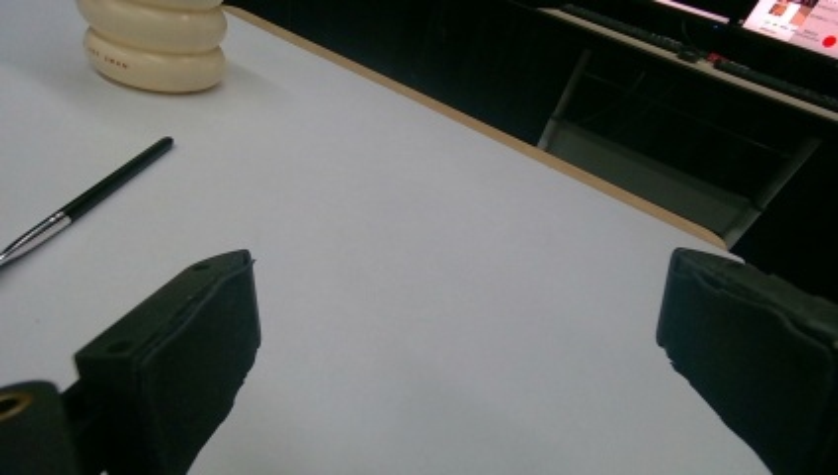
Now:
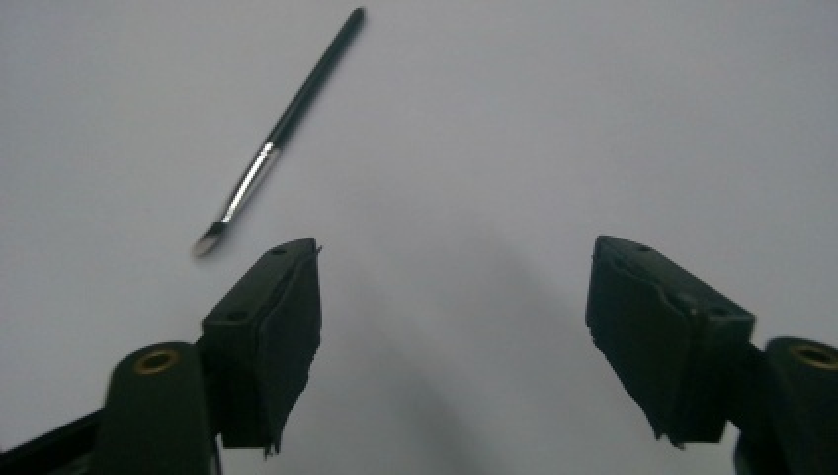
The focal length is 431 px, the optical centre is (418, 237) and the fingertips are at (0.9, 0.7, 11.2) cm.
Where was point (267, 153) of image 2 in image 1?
[58, 218]
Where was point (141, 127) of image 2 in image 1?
out of view
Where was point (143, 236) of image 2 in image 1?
out of view
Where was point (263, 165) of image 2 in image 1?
[52, 226]
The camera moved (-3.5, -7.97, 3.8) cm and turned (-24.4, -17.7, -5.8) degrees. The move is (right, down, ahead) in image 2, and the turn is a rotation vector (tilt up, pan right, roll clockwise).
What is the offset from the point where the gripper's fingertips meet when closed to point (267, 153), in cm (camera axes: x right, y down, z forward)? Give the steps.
Match in image 1: (58, 218)
Lens distortion: small
Corrected for the turn = (58, 218) rotated by (24.4, 17.7, 5.8) degrees = (227, 11)
Shift in y = 11 - 153 = -142 px
Pixels from centre = 11 - 237 = -226 px
Depth = (focal length × move down - pixels from centre × move ahead) / shift = (431 × (-7.97) - (-226) × 3.8) / (-142) = (-3435.07 - (-858.8)) / (-142) = -2576.27 / (-142) = 18.1 cm
Right of the camera = (x - centre x) × depth / focal length = (267 - 418) × 18.1 / 431 = -6.3 cm
Down from the camera = (y - centre y) × depth / focal length = (153 - 237) × 18.1 / 431 = -3.5 cm
From the fingertips = (right, down, depth) - fingertips = (-6.3, -3.5, 18.1) - (0.9, 0.7, 11.2) = (-7.2, -4.2, 6.9) cm
Between the fingers? no
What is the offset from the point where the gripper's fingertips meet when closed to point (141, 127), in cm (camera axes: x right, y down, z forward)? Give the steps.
Match in image 1: out of view, so can't triangulate
Depth by eye ≈ 18.6 cm
Right of the camera ≈ -12.1 cm
Down from the camera ≈ -4.8 cm
From the fingertips = (right, down, depth) - fingertips = (-12.1, -4.8, 18.6) - (0.9, 0.7, 11.2) = (-13.0, -5.5, 7.4) cm
Between the fingers? no
